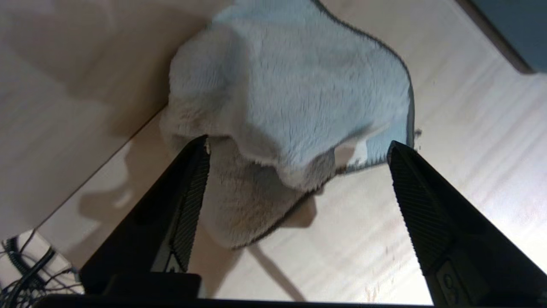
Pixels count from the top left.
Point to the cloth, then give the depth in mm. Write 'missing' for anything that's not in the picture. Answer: (290, 98), 122mm
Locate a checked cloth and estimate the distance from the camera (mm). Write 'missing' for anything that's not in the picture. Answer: missing
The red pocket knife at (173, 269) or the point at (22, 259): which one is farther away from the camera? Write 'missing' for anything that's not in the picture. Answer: missing
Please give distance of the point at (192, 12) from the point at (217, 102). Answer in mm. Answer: 41
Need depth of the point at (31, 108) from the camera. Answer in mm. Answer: 89
